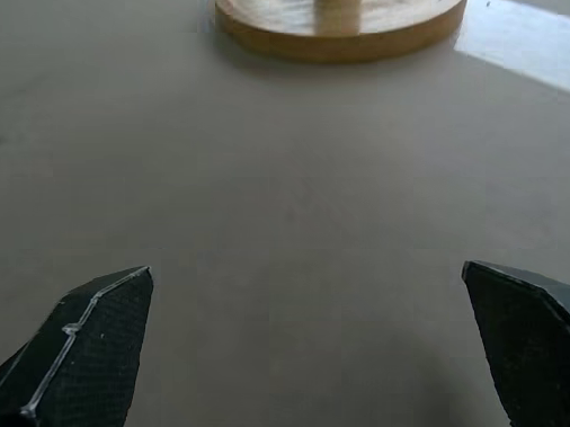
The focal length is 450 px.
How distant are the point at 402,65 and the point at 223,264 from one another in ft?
0.432

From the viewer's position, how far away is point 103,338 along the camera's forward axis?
7.3cm

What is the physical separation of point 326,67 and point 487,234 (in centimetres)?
11.4

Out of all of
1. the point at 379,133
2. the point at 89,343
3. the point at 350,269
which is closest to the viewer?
the point at 89,343

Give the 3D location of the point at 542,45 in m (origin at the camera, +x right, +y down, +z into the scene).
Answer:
(0.120, -0.078, 0.214)

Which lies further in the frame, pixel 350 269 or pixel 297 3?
pixel 297 3

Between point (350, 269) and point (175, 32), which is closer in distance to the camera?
point (350, 269)

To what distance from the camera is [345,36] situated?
0.208 metres

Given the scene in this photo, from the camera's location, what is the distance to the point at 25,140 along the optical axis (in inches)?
7.74

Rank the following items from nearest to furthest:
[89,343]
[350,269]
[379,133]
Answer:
1. [89,343]
2. [350,269]
3. [379,133]

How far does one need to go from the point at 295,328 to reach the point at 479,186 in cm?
8.3

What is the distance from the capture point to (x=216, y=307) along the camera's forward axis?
127mm

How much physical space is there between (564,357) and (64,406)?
74mm

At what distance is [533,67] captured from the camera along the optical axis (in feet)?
0.667

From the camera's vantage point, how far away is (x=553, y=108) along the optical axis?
18.4cm

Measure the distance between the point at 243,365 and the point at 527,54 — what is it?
0.191 meters

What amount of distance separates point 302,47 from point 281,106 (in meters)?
0.039

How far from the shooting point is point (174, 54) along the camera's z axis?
237 millimetres

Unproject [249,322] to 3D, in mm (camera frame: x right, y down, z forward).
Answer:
(-10, 31, 123)

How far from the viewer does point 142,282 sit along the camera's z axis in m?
0.095

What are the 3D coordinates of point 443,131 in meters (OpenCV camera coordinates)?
(0.061, -0.032, 0.177)

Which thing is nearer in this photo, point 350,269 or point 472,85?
point 350,269

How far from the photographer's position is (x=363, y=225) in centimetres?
14.6
